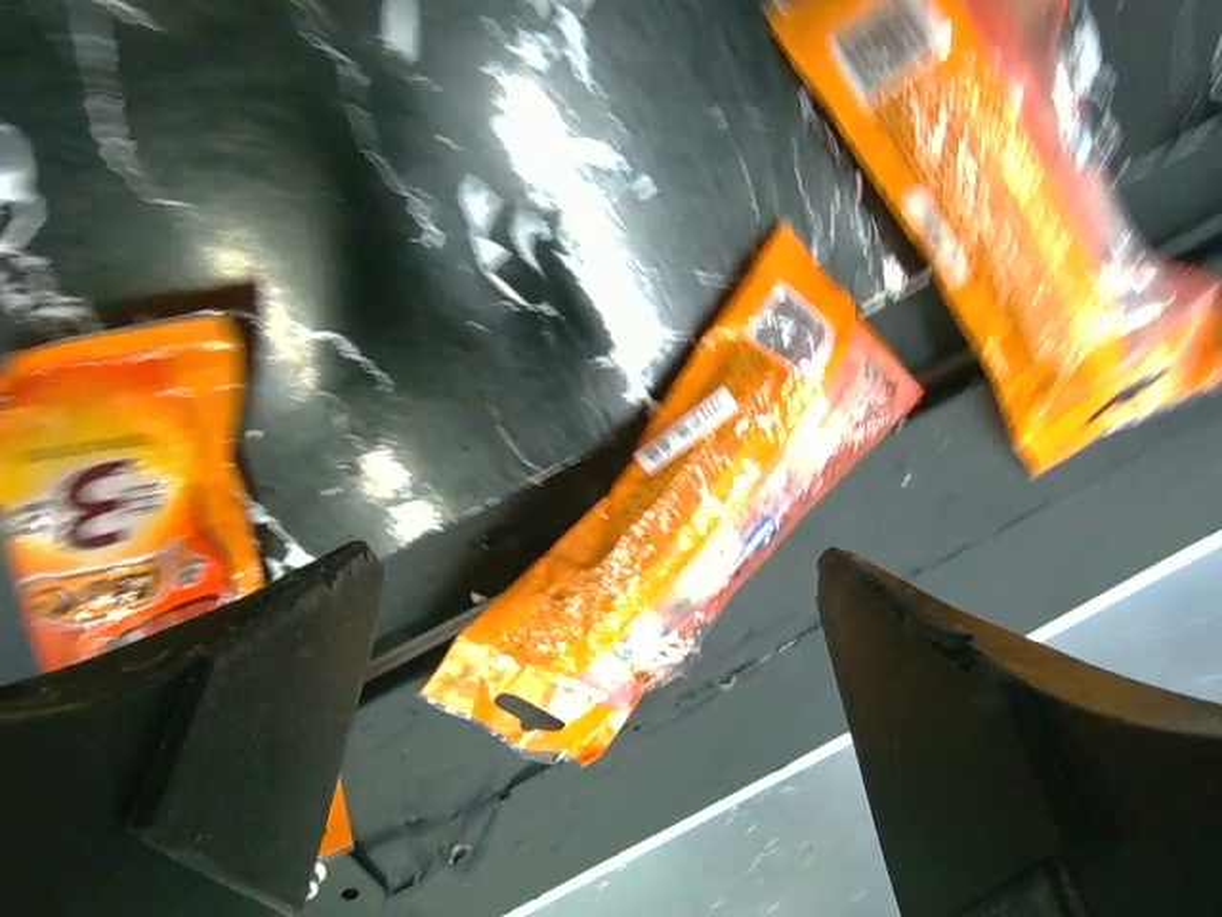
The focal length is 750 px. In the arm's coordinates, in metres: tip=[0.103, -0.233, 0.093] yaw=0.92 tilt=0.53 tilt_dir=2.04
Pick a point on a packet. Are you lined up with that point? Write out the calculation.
Packet: at (791, 390)
Where the gripper would land: (538, 426)
Gap right in the image ≈ 0.072 m
Gap up in the image ≈ 0.012 m
Image right, in the arm's axes = (cos(yaw), sin(yaw)) = (cos(0.92), sin(0.92)) = (0.606, 0.796)
Image up, in the arm's axes = (-sin(yaw), cos(yaw)) = (-0.796, 0.606)
Move = gap right × image right + gap up × image up = 0.072 × (0.606, 0.796) + 0.012 × (-0.796, 0.606) = (0.034, 0.065) m
New position = tip + move = (0.103, -0.233) + (0.034, 0.065) = (0.137, -0.168) m
Length of the move = √(0.034² + 0.065²) = 0.073 m
Lined up (within 0.02 m)? 0.073 ≥ 0.02, so no
